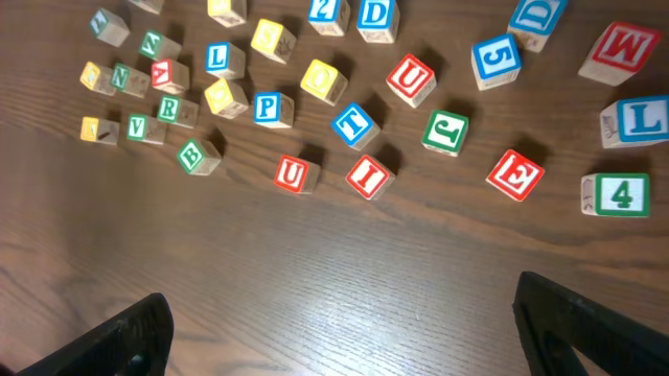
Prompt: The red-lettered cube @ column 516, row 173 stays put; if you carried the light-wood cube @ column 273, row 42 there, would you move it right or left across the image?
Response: right

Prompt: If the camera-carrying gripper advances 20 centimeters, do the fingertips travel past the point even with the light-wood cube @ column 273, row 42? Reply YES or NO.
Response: NO

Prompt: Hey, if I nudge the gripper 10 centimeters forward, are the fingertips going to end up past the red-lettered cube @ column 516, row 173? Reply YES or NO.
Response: NO

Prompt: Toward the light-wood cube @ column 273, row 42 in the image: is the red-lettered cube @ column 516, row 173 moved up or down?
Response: up

